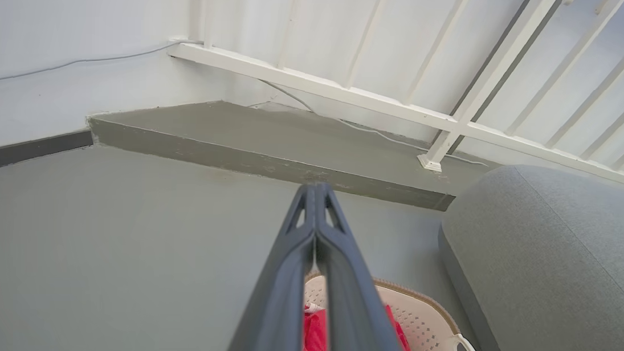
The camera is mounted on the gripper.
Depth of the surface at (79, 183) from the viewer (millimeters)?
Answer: 581 millimeters
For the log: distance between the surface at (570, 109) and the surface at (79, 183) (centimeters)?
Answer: 143.2 centimeters
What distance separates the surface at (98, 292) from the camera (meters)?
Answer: 0.440 meters
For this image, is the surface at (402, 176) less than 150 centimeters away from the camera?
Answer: Yes
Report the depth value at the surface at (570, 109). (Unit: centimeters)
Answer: 91.6 centimeters
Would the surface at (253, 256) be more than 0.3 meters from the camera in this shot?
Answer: Yes
